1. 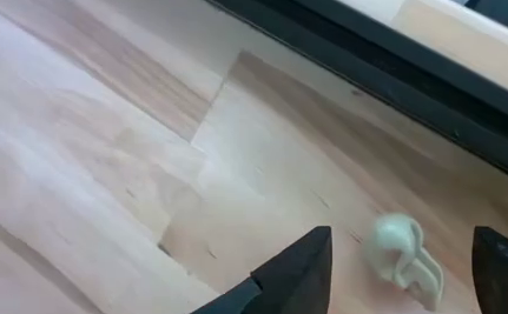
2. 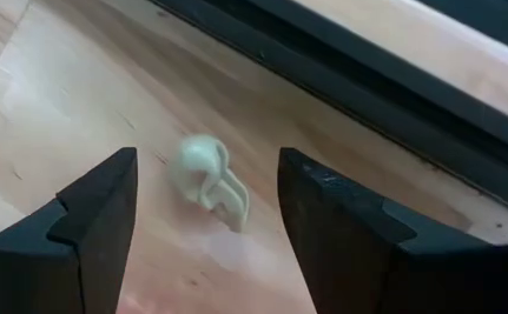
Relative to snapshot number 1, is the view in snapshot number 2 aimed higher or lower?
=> Lower
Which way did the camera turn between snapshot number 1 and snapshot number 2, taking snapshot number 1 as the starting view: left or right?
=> Right
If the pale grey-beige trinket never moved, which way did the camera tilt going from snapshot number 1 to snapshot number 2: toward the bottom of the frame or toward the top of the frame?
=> Toward the bottom of the frame
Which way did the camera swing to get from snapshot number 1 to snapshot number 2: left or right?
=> Right
